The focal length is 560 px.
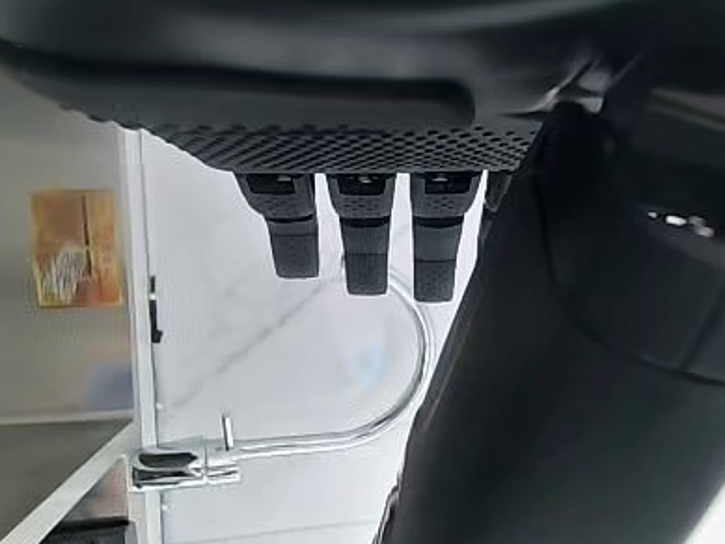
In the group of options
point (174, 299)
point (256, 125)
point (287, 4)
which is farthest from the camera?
point (174, 299)

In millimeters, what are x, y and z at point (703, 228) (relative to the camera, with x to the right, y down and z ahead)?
(33, -4, 52)

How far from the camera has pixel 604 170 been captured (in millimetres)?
55

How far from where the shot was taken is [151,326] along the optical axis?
2.161ft

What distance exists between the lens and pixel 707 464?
0.200ft

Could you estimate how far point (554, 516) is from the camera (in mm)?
68

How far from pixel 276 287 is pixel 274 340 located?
0.062 metres

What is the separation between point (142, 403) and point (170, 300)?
0.122m

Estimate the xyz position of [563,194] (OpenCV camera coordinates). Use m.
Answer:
(0.022, -0.008, 0.059)

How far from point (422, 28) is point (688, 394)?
0.047 meters

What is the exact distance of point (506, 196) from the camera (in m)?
0.067

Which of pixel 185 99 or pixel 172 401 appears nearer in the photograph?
pixel 185 99

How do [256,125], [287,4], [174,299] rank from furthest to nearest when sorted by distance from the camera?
[174,299]
[256,125]
[287,4]

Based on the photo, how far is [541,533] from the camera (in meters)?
0.069

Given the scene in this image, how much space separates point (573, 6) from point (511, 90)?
12 millimetres

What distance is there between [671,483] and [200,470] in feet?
1.848

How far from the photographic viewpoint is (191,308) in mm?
669

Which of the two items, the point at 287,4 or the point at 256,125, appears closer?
the point at 287,4

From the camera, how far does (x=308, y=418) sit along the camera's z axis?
69.2 centimetres

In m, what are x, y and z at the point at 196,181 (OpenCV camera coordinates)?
(-0.190, -0.104, 0.669)

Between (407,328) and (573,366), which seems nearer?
(573,366)

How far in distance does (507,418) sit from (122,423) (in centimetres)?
57.3

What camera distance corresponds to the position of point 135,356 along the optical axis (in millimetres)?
594
